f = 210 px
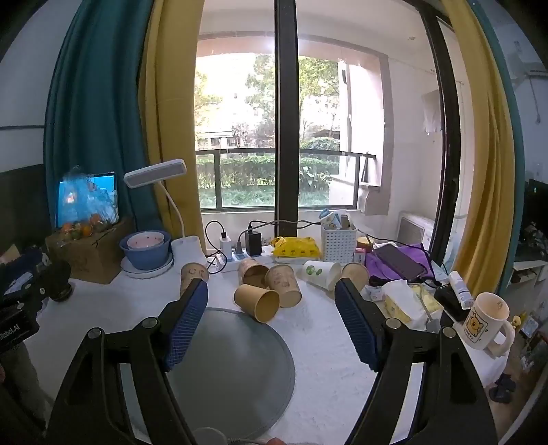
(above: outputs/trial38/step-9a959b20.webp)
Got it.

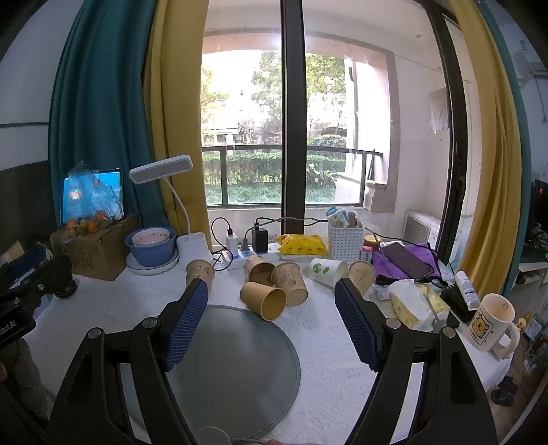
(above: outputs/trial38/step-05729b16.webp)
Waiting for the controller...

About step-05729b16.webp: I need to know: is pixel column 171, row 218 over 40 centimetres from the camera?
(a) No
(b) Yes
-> b
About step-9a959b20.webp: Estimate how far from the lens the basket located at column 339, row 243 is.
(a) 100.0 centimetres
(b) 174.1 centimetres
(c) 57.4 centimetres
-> c
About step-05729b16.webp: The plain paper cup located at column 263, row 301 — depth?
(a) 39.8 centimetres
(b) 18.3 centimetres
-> a
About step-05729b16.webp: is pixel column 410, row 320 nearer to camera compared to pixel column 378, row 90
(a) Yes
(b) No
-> a
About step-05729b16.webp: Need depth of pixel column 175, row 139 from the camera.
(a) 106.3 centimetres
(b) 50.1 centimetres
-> b
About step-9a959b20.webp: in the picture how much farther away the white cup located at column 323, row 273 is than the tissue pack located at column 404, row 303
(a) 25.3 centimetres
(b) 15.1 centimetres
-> b
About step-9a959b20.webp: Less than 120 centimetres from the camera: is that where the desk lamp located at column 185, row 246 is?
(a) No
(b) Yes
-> b
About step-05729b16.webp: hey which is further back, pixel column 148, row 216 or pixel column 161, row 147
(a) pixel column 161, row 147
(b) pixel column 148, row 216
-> b
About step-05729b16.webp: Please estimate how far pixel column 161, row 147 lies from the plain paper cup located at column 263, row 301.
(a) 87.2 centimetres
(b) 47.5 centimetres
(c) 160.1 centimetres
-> b
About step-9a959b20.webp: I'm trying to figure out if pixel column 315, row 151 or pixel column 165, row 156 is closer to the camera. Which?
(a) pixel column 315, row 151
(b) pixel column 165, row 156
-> b
